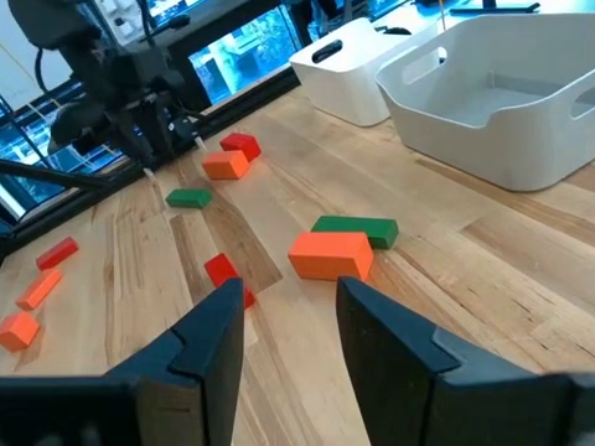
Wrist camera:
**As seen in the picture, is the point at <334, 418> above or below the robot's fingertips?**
The point at <334, 418> appears below the robot's fingertips in the picture.

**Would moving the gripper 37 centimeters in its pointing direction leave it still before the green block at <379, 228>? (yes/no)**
No.

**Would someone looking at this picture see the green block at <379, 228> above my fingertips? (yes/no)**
Yes.

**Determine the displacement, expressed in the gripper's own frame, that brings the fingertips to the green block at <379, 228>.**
You'd move 9 centimeters to the right, 7 centimeters down and 22 centimeters forward.

